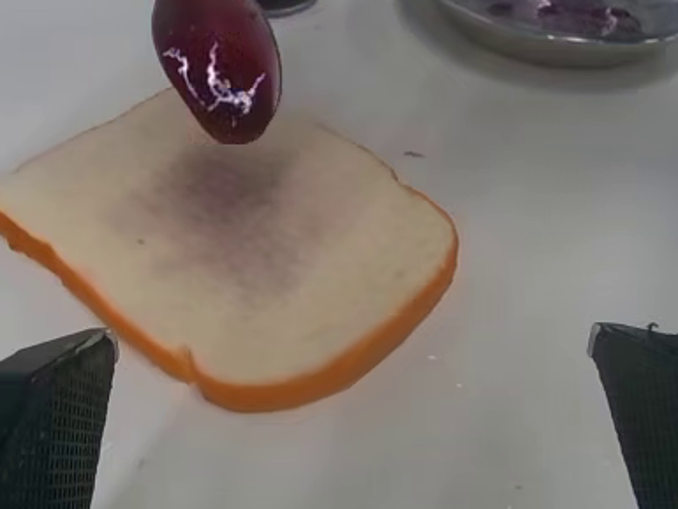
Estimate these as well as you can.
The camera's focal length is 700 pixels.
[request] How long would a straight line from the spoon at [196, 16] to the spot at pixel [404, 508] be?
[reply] 12 centimetres
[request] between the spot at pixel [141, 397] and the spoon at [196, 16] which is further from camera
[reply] the spot at pixel [141, 397]
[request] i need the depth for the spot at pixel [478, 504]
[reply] 16 centimetres
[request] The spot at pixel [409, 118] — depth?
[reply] 28 centimetres
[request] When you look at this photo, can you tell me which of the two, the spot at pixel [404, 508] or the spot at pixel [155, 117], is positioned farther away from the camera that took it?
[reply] the spot at pixel [155, 117]
